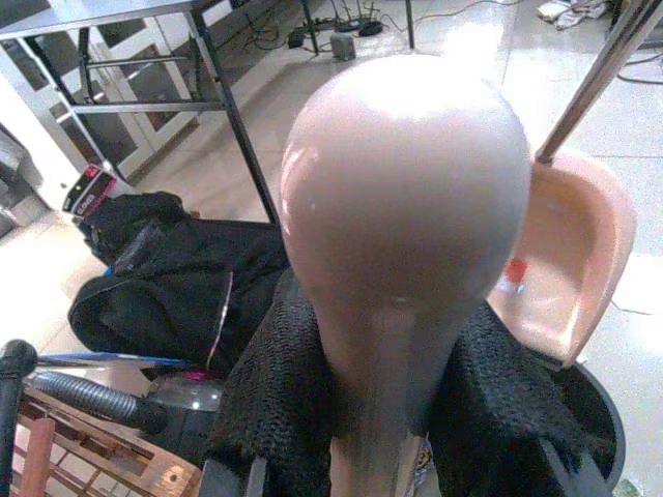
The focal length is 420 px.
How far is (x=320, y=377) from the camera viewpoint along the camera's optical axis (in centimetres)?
6.7

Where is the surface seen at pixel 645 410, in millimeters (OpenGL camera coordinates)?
(523, -269, -722)

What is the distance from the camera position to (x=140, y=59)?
1041 mm

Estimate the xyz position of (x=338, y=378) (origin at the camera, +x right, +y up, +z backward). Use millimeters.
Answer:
(0, -20, -66)

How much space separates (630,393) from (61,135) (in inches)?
66.71

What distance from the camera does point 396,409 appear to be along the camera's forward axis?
66 millimetres

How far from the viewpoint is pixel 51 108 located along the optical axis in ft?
4.51

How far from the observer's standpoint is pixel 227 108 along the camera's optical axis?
935 mm

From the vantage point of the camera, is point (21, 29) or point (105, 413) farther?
point (21, 29)

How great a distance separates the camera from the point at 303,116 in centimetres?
7.6

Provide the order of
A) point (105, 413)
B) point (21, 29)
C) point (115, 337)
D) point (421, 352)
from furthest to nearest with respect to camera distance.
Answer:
point (21, 29) → point (115, 337) → point (105, 413) → point (421, 352)

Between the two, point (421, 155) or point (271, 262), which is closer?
point (421, 155)

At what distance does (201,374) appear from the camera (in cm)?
64.9

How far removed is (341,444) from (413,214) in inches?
1.75

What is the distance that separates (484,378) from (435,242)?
0.02 meters

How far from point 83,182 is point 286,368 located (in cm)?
113.2

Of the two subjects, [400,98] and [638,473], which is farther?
[638,473]

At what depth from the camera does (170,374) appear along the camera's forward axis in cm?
65.3

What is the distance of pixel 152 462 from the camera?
1.262 ft

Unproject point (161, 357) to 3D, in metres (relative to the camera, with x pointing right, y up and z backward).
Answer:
(-0.265, -0.161, -0.643)

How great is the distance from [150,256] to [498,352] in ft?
3.10

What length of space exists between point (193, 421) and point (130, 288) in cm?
23.6

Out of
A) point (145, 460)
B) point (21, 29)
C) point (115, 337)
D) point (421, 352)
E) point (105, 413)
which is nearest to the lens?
point (421, 352)
